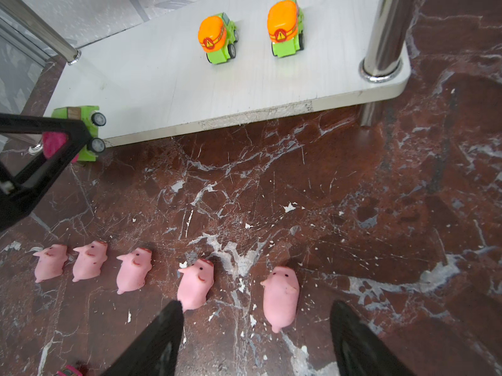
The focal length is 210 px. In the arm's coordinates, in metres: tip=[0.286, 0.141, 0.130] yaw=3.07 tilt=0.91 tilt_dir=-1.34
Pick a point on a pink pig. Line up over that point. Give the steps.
Pink pig: pixel (281, 285)
Going straight down, the gripper lands at: (293, 297)
Gap right in the image ≈ -0.010 m
Gap up in the image ≈ 0.009 m
Image right, in the arm's axes = (cos(yaw), sin(yaw)) = (cos(3.07), sin(3.07)) = (-0.997, 0.072)
Image up, in the arm's axes = (-sin(yaw), cos(yaw)) = (-0.072, -0.997)
Move = gap right * image right + gap up * image up = -0.010 * (-0.997, 0.072) + 0.009 * (-0.072, -0.997) = (0.009, -0.010) m
New position = tip + move = (0.286, 0.141) + (0.009, -0.010) = (0.295, 0.131) m
Distance to move = sqrt(0.009^2 + (-0.010)^2) = 0.013 m
Lined up to begin with (within 0.02 m)? 0.013 < 0.02, so yes
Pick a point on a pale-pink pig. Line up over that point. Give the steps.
Pale-pink pig: pixel (93, 252)
Going straight down, the gripper lands at: (293, 297)
Gap right in the image ≈ -0.257 m
Gap up in the image ≈ 0.046 m
Image right, in the arm's axes = (cos(yaw), sin(yaw)) = (cos(3.07), sin(3.07)) = (-0.997, 0.072)
Image up, in the arm's axes = (-sin(yaw), cos(yaw)) = (-0.072, -0.997)
Move = gap right * image right + gap up * image up = -0.257 * (-0.997, 0.072) + 0.046 * (-0.072, -0.997) = (0.253, -0.064) m
New position = tip + move = (0.286, 0.141) + (0.253, -0.064) = (0.539, 0.077) m
Distance to move = sqrt(0.253^2 + (-0.064)^2) = 0.261 m
Lined up to begin with (within 0.02 m)? 0.261 >= 0.02, so no
